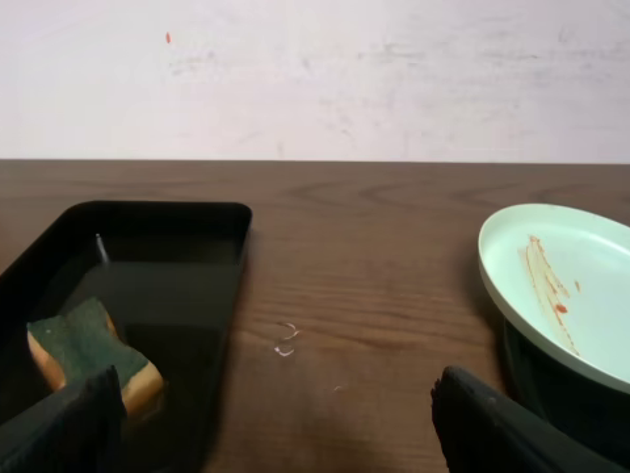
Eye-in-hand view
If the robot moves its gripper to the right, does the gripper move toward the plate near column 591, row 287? yes
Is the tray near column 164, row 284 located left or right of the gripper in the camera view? left
